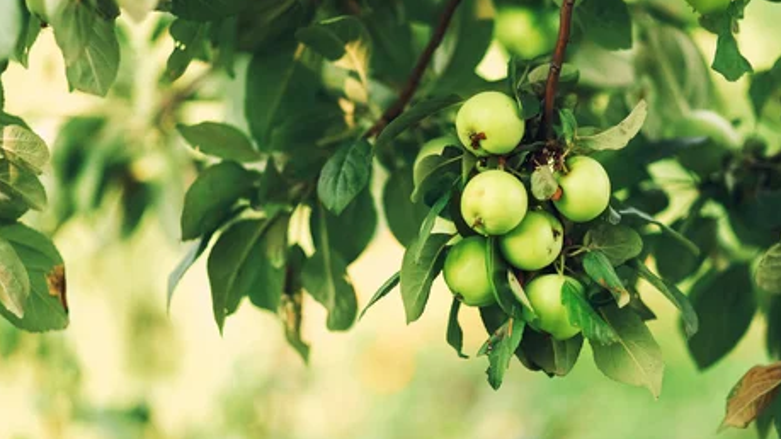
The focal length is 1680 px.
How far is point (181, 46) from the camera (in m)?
1.268
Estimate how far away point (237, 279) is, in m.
1.309
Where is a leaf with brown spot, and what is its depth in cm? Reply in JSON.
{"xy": [758, 392], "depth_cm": 121.1}
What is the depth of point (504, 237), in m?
1.066
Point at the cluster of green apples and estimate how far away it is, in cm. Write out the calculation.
Location: (516, 213)
Opposite edges: (489, 92), (553, 337)
Apparent size = sqrt((553 - 489)**2 + (337 - 92)**2) = 253 px
Real size ~ 15.9 cm
Distance = focal length * real size / apparent size = 1680 * 15.9 / 253 = 105.6 cm
